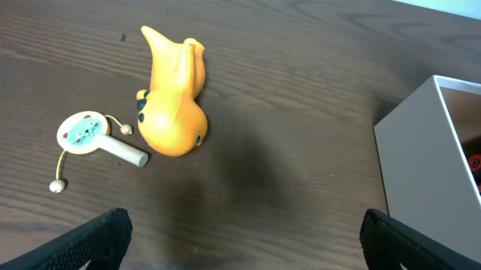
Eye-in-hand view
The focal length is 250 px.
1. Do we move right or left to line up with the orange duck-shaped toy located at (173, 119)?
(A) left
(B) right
(A) left
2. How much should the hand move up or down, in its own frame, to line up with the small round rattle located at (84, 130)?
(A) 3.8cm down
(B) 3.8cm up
(A) 3.8cm down
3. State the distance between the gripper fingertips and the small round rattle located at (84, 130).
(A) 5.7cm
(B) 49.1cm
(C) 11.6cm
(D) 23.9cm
(D) 23.9cm
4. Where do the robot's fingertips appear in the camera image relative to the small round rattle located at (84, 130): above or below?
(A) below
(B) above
(A) below
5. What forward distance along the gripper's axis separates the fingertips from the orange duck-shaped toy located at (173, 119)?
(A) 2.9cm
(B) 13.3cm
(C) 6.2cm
(B) 13.3cm
